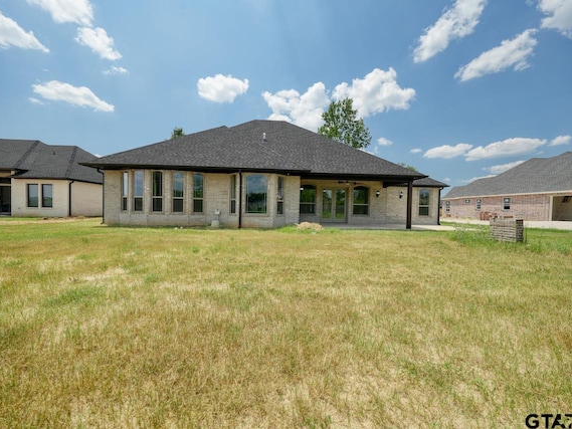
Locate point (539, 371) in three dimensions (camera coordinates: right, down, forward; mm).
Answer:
(2293, 1419, 2359)

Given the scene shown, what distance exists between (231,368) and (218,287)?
7.49ft

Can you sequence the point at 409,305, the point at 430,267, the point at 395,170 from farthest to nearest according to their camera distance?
1. the point at 395,170
2. the point at 430,267
3. the point at 409,305

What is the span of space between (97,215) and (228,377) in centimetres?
2678

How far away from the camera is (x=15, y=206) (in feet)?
67.6

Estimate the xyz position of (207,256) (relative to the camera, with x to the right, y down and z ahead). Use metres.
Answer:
(-2.09, 1.12, 6.86)

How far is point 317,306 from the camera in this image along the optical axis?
367cm

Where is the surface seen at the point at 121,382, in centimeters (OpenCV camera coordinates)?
(-133, 135, 207)

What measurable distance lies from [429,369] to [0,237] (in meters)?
13.7

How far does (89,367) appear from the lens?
2.24 m

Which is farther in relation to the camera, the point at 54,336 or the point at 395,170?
the point at 395,170

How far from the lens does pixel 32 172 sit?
21.2m

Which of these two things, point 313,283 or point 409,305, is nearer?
point 409,305

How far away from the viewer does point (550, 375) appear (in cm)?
230

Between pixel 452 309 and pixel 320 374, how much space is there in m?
2.52

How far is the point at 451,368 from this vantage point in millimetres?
2383

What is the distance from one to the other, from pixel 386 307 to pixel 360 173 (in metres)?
13.5

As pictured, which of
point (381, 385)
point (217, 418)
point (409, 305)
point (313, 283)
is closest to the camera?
point (217, 418)

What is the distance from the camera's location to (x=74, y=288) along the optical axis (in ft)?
13.8

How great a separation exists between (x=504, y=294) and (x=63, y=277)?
788cm

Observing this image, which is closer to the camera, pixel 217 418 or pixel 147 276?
pixel 217 418

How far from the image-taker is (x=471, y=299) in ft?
13.4

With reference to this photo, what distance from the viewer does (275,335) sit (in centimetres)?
284
